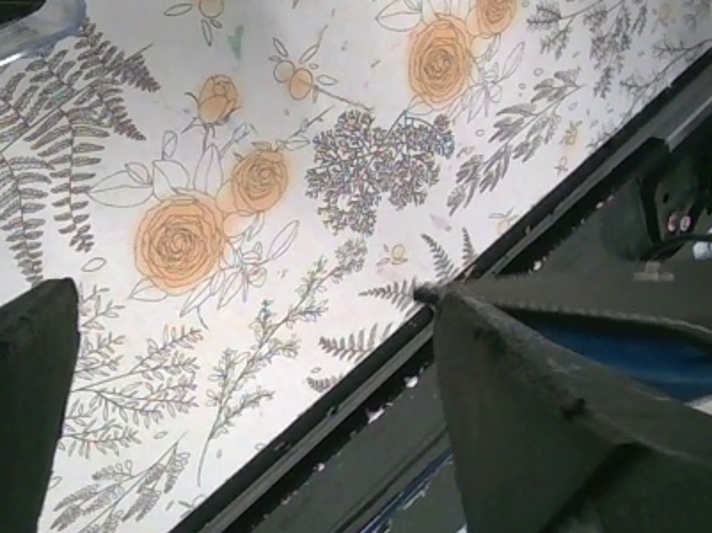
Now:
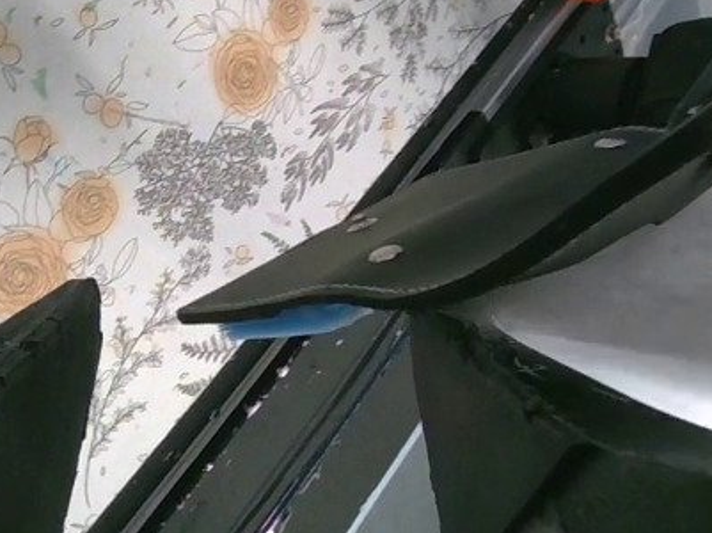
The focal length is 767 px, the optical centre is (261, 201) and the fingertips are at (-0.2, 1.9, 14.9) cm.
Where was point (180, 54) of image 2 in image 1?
[380, 31]
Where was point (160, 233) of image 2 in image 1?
[323, 219]
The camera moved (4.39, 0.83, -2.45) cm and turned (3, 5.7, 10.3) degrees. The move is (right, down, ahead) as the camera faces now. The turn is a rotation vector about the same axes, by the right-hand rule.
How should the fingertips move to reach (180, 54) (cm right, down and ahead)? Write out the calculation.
Match in image 1: (380, 31)
Lens distortion: small
With the camera's turn undone = (380, 31) rotated by (-3, -5.7, -10.3) degrees = (274, 62)
Shift in x = 274 - 180 = 94 px
Pixels from centre = 274 - 261 = 13 px
Depth = (focal length * move right - pixels from centre * move ahead) / shift = (767 * 4.39 - 13 * (-2.45)) / 94 = (3367.13 - (-31.85)) / 94 = 3398.98 / 94 = 36.2 cm
Right of the camera = (x - centre x) * depth / focal length = (180 - 261) * 36.2 / 767 = -3.8 cm
Down from the camera = (y - centre y) * depth / focal length = (54 - 201) * 36.2 / 767 = -6.9 cm
From the fingertips = (right, down, depth) - fingertips = (-3.8, -6.9, 36.2) - (-0.2, 1.9, 14.9) = (-3.6, -8.8, 21.3) cm
Is that point where the fingertips would close? no
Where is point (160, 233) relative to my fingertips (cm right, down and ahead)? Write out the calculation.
Match in image 1: (323, 219)
Lens distortion: small
With the camera's turn undone = (323, 219) rotated by (-3, -5.7, -10.3) degrees = (253, 254)
Shift in x = 253 - 160 = 93 px
Pixels from centre = 253 - 261 = -8 px
Depth = (focal length * move right - pixels from centre * move ahead) / shift = (767 * 4.39 - (-8) * (-2.45)) / 93 = (3367.13 - 19.6) / 93 = 3347.53 / 93 = 36.0 cm
Right of the camera = (x - centre x) * depth / focal length = (160 - 261) * 36.0 / 767 = -4.7 cm
Down from the camera = (y - centre y) * depth / focal length = (233 - 201) * 36.0 / 767 = 1.5 cm
From the fingertips = (right, down, depth) - fingertips = (-4.7, 1.5, 36.0) - (-0.2, 1.9, 14.9) = (-4.5, -0.4, 21.1) cm
Is that point where the fingertips would close? no
